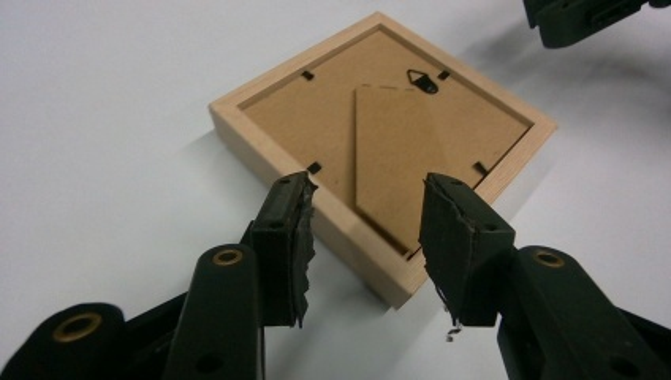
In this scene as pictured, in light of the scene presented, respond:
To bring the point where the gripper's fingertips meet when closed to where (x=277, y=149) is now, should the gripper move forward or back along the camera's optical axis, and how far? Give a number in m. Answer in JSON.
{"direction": "forward", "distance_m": 0.035}

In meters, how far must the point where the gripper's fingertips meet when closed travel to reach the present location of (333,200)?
0.026

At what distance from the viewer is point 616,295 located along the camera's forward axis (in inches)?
6.19

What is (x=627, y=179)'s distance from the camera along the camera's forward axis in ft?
0.633

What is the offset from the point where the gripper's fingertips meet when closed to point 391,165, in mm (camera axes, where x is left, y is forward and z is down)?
(-14, 33, -12)

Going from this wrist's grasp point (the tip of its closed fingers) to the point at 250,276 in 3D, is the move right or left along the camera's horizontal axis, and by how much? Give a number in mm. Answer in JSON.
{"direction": "left", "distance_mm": 26}

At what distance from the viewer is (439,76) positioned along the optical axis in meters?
0.182

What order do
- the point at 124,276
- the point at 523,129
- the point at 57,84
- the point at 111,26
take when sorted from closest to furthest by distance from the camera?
the point at 124,276
the point at 523,129
the point at 57,84
the point at 111,26

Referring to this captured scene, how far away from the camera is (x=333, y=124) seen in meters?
0.160

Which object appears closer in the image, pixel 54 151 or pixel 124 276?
pixel 124 276

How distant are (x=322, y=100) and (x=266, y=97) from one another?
0.027m

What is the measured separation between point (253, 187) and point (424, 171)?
83 millimetres

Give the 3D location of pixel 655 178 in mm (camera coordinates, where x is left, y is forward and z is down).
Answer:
(-184, 196, -7)

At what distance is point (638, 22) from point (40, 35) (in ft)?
1.434

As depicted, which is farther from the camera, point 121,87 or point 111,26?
point 111,26

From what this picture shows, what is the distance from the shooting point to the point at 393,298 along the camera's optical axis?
0.134 m

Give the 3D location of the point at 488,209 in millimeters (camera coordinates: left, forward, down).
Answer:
(-36, 80, 5)

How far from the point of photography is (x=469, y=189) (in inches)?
3.56

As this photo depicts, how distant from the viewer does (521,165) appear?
153mm

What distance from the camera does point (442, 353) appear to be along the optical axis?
139 millimetres

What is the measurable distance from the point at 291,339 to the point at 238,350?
0.310 ft

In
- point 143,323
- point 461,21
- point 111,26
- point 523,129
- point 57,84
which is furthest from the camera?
point 461,21

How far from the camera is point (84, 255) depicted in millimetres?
148

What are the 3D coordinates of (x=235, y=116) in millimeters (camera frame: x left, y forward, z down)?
(45, 154, -33)

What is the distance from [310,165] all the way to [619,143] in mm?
194

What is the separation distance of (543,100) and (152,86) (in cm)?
24.3

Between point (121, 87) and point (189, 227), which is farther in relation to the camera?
point (121, 87)
